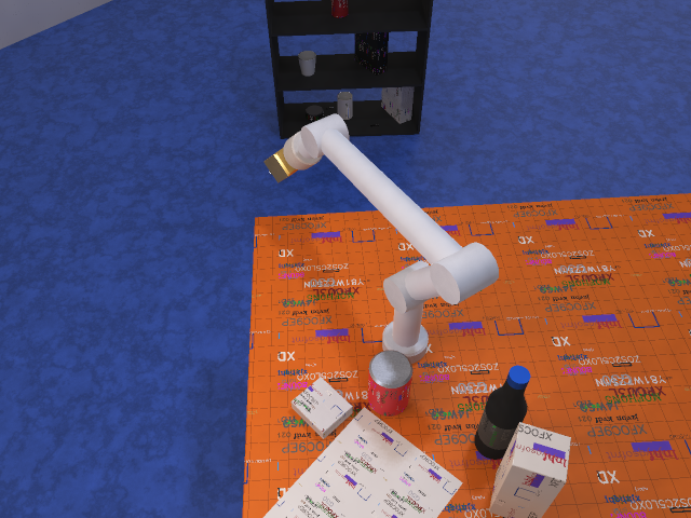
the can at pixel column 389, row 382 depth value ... 102.8 cm
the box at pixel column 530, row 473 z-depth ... 85.4 cm
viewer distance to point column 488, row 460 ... 105.5 cm
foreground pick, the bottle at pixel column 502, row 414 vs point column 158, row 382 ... the bottle at pixel column 502, row 414
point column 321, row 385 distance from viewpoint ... 111.7 cm
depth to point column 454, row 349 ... 119.8 cm
